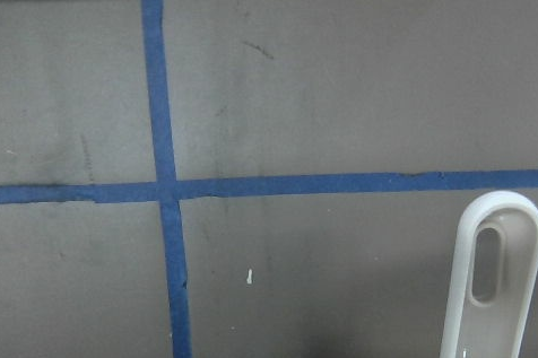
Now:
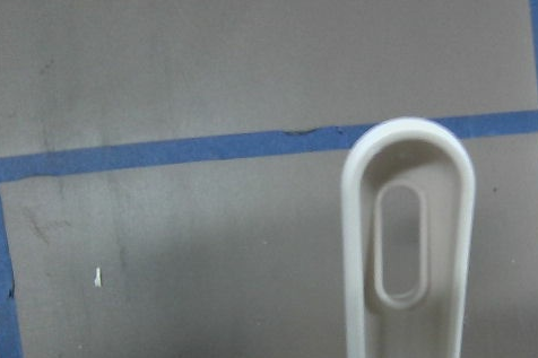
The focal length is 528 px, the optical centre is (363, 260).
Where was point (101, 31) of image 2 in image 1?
[264, 84]
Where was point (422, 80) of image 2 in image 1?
[510, 139]
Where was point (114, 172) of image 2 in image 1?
[267, 197]
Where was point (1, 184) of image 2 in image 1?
[181, 201]
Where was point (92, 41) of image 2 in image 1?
[256, 92]
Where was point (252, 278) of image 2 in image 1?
[365, 285]
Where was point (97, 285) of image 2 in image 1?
[249, 282]
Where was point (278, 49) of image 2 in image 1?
[400, 107]
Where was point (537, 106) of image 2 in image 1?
out of view
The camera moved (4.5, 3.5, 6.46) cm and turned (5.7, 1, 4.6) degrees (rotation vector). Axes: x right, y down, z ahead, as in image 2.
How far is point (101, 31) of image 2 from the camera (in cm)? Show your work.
Match in image 1: (264, 84)
Lens distortion: small
Without the rotation = (264, 84) rotated by (-5.7, -1, -4.6) degrees = (246, 149)
Shift in x = 246 - 101 = 145 px
Pixels from centre = 246 - 363 = -117 px
Depth = (focal length * move right - pixels from centre * move ahead) / shift = (528 * 4.5 - (-117) * 6.46) / 145 = (2376 - (-755.82)) / 145 = 3131.82 / 145 = 21.6 cm
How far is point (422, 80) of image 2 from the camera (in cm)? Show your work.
Match in image 1: (510, 139)
Lens distortion: small
Without the rotation = (510, 139) rotated by (-5.7, -1, -4.6) degrees = (490, 183)
Shift in y = 183 - 80 = 103 px
Pixels from centre = 183 - 260 = -77 px
Depth = (focal length * move down - pixels from centre * move ahead) / shift = (528 * 3.5 - (-77) * 6.46) / 103 = (1848 - (-497.42)) / 103 = 2345.42 / 103 = 22.8 cm
